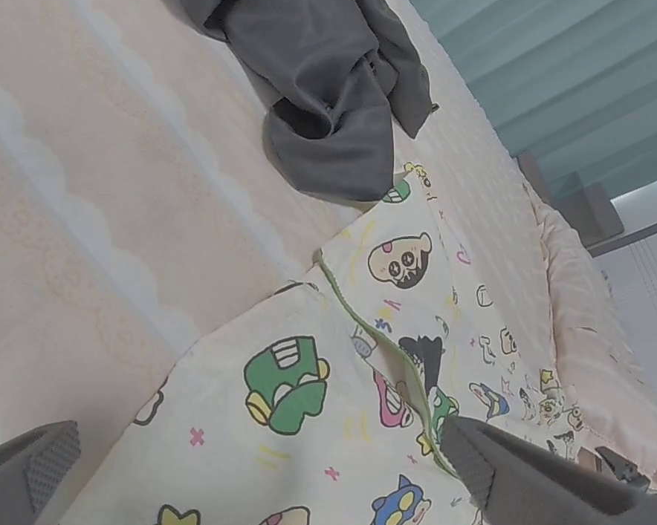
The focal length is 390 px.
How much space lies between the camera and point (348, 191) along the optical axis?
0.821ft

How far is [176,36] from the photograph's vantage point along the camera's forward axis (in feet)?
0.64

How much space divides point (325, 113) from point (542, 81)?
144.3 cm

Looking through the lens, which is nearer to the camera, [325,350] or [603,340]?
[325,350]

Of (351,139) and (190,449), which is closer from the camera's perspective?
(190,449)

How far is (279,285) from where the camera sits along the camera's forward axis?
19.4cm

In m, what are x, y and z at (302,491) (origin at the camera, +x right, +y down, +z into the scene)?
(-0.009, 0.104, 0.161)

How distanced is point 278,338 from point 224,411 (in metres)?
0.04

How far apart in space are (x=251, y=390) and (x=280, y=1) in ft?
0.77

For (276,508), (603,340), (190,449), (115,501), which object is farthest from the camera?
(603,340)

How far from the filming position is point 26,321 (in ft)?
0.32

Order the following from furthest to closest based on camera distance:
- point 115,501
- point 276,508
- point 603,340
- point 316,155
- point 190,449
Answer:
point 603,340, point 316,155, point 276,508, point 190,449, point 115,501

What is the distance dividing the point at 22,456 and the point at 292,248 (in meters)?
0.16

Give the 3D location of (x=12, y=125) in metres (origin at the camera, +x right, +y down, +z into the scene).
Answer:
(-0.118, -0.052, 0.109)

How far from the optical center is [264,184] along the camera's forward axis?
21.1cm

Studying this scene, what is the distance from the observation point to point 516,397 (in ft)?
1.25

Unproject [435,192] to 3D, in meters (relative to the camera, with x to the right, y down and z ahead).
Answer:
(0.122, -0.077, 0.429)

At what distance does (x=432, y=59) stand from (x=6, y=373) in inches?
36.31

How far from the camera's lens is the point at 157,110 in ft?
0.55

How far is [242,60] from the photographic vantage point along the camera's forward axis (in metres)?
0.23

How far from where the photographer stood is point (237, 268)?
17.6cm

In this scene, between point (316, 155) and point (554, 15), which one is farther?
point (554, 15)

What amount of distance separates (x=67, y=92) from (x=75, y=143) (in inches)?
1.07
